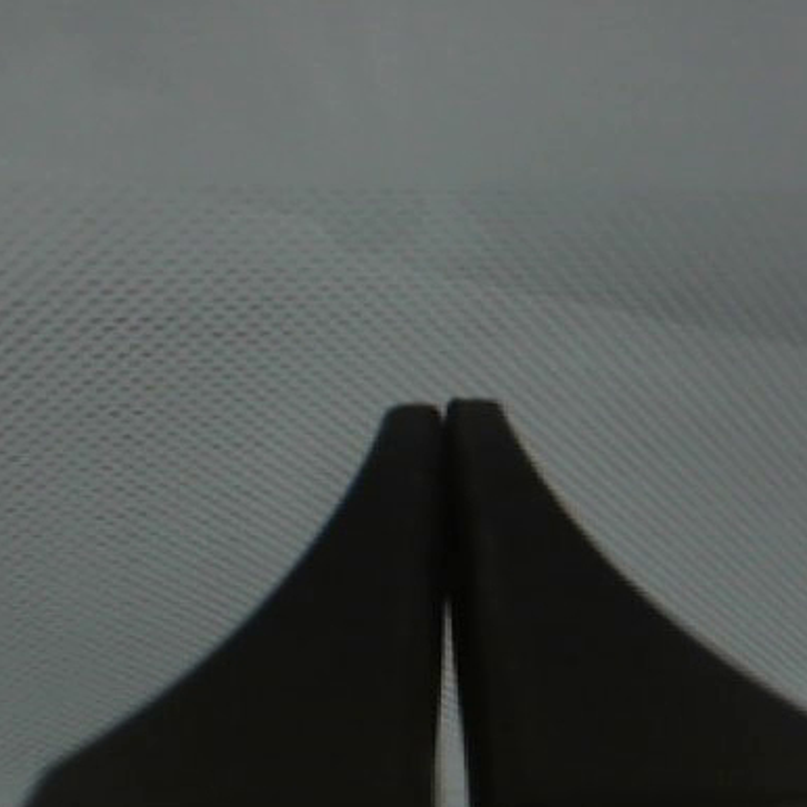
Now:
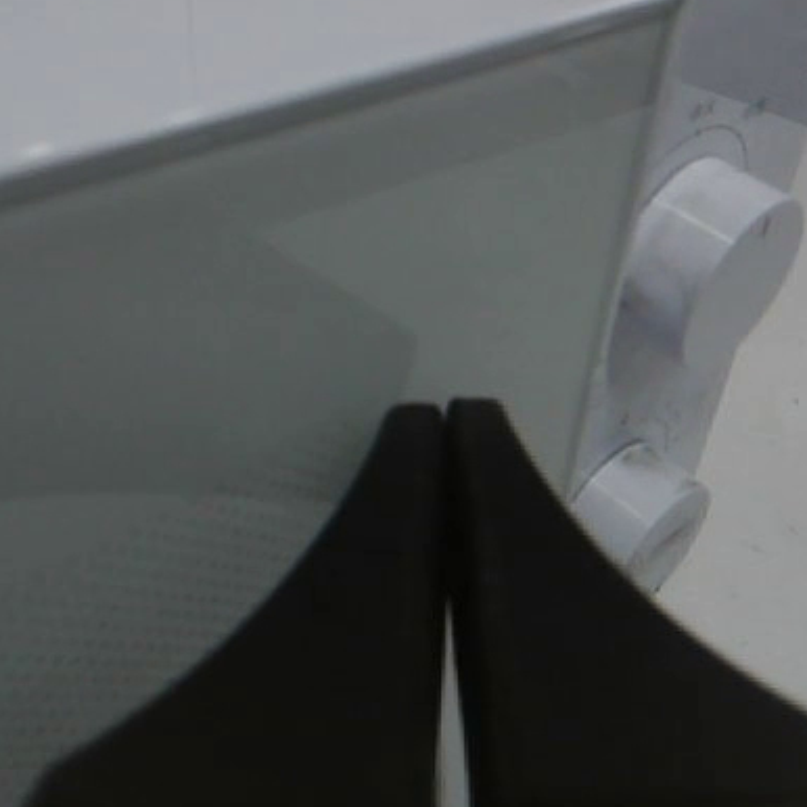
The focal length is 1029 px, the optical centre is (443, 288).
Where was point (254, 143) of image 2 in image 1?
out of view
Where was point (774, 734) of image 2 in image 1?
on the gripper
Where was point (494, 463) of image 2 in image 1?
on the gripper
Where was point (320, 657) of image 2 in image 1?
on the gripper
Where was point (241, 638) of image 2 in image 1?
on the gripper
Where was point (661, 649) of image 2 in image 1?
on the gripper
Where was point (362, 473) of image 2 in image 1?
on the gripper
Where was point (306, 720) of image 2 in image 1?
on the gripper
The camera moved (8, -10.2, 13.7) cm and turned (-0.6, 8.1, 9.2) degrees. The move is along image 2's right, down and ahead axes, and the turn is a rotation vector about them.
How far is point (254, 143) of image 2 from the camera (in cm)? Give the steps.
In image 1: out of view, so can't triangulate
Depth by eye ~ 9.1 cm
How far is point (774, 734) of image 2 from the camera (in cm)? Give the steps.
In image 1: it moves with the camera, so can't triangulate
Depth by eye ~ 5.8 cm
